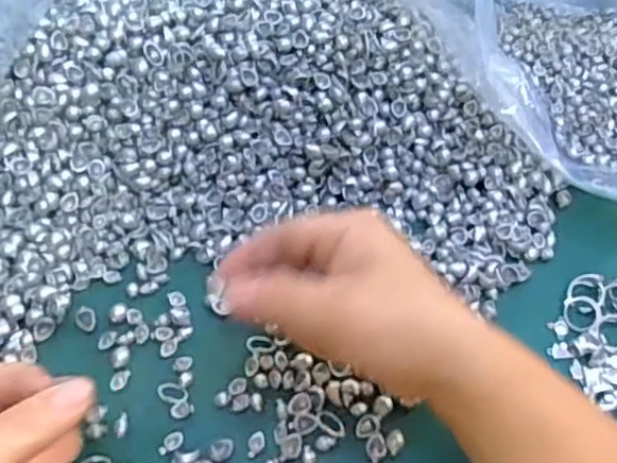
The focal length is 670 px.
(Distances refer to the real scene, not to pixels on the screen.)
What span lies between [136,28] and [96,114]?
2.31 inches

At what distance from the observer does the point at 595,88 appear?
1.434 feet

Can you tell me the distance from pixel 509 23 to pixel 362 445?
318 millimetres

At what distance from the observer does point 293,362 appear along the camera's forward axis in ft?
1.224

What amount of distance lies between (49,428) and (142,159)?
0.608 feet

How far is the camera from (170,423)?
358mm

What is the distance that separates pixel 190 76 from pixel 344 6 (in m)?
0.113

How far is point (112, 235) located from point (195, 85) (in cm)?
10.3

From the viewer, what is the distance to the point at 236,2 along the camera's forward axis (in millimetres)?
432

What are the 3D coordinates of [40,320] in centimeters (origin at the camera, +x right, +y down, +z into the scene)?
(-14.4, 4.6, 38.4)

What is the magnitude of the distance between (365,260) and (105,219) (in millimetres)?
186

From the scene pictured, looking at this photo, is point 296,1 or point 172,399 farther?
point 296,1

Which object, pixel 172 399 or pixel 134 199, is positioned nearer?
pixel 172 399

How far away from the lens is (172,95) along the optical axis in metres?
0.417

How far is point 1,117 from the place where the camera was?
40.5 centimetres

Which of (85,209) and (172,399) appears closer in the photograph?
(172,399)

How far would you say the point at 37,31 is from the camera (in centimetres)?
40.5

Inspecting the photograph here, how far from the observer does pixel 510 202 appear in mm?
418

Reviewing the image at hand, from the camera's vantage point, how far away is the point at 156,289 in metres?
0.397

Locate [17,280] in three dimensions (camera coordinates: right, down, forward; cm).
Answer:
(-16.0, 2.5, 39.0)

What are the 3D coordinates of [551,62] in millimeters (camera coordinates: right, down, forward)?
(170, -119, 451)
